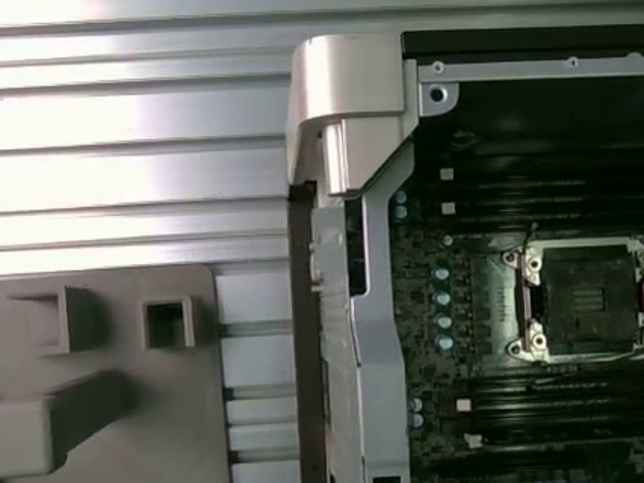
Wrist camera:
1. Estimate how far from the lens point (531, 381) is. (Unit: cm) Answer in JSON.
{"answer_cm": 36.4}
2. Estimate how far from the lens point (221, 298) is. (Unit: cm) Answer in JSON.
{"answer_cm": 37.5}
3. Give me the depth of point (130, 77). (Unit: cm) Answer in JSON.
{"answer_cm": 38.6}
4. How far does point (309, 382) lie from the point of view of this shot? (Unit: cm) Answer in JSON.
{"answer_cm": 35.6}
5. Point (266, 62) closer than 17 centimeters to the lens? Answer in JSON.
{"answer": false}
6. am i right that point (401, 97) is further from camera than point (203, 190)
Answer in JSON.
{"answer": false}
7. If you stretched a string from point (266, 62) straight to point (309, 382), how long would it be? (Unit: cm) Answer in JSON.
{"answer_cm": 20.5}
